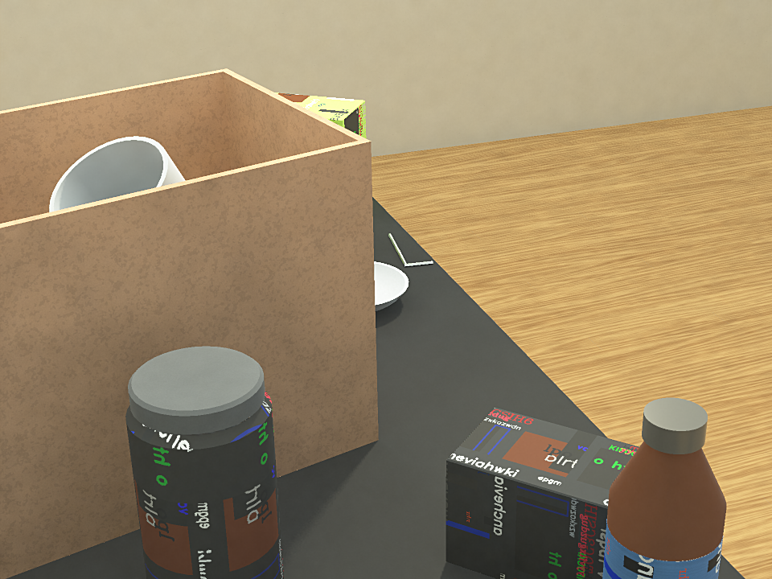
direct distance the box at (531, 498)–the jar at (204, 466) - 18.6 cm
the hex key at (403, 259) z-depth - 113.5 cm
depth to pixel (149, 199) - 70.5 cm
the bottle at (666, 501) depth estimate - 59.0 cm
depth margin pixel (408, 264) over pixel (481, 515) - 40.4 cm
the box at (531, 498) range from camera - 69.7 cm
